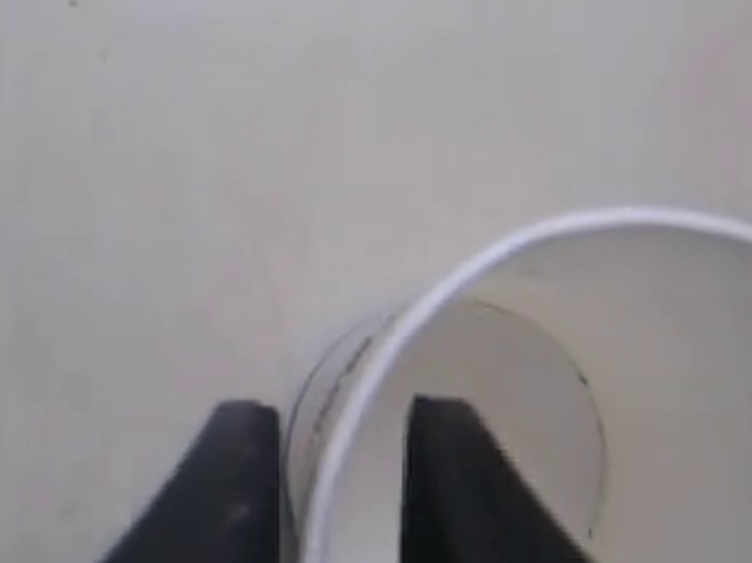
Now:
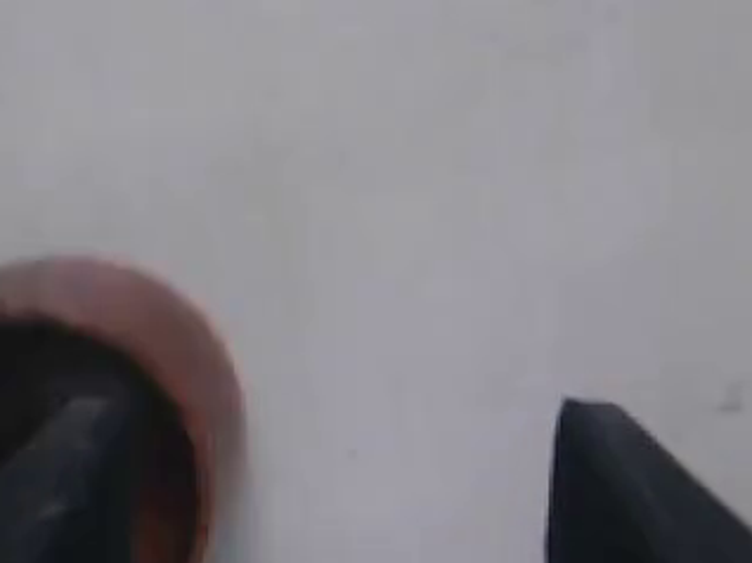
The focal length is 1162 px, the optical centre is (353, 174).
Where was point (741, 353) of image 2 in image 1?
out of view
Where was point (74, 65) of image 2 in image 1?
out of view
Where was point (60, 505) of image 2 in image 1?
on the gripper
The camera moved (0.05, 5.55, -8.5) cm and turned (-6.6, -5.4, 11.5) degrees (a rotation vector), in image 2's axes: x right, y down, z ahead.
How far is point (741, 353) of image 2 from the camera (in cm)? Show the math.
Same point in image 1: out of view, so can't triangulate
Depth by eye ≈ 28.2 cm
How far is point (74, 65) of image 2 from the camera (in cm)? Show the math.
Same point in image 1: out of view, so can't triangulate
Depth by eye ≈ 27.5 cm
